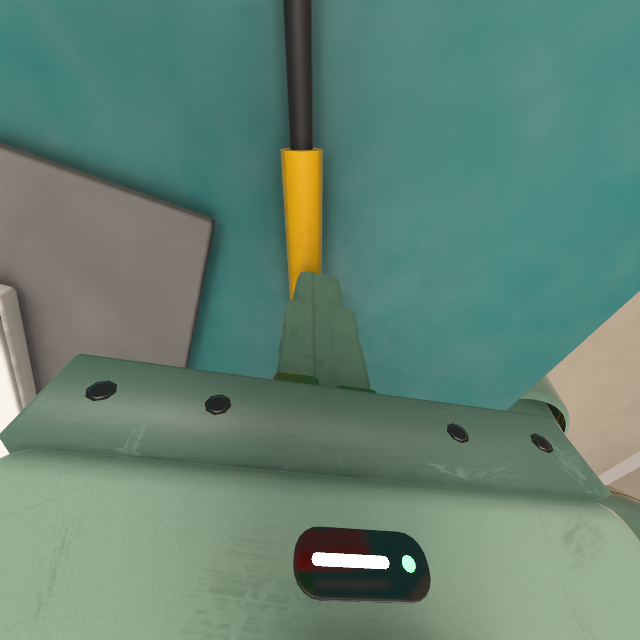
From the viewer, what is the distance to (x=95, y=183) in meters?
0.135

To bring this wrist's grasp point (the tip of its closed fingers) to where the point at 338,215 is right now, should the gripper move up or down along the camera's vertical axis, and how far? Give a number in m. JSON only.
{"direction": "up", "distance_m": 0.039}

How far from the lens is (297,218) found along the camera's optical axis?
13.9cm

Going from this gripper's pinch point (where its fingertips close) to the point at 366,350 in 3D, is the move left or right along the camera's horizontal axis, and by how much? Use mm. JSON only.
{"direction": "right", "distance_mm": 34}

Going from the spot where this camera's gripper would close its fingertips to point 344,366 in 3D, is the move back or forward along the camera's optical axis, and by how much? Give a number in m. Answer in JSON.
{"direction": "back", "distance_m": 0.059}

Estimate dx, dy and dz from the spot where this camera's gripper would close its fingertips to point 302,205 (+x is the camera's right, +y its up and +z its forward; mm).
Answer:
(-6, 36, -18)

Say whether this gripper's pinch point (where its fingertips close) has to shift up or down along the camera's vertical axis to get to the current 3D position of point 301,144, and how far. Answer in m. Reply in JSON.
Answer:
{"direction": "up", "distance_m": 0.058}

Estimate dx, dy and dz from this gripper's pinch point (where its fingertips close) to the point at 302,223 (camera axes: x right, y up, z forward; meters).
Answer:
(-0.006, 0.030, -0.013)

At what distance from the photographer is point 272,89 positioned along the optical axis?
0.410ft

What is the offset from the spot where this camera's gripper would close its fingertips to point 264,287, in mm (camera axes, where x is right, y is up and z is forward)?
(-30, 4, 25)

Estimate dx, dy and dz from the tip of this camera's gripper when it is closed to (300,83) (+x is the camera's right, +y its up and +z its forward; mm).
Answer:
(-5, 74, -39)

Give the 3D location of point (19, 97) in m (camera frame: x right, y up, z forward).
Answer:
(-0.124, 0.092, 0.124)

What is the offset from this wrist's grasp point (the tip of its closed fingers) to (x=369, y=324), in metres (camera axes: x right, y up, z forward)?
(0.034, -0.018, 0.043)

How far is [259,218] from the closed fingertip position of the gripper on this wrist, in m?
0.047

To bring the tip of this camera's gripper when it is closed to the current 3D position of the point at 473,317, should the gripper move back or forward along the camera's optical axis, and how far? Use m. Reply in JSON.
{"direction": "forward", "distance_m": 0.042}

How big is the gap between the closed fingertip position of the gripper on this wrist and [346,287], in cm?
3.3

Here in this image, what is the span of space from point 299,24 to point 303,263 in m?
0.087

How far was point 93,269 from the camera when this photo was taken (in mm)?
157
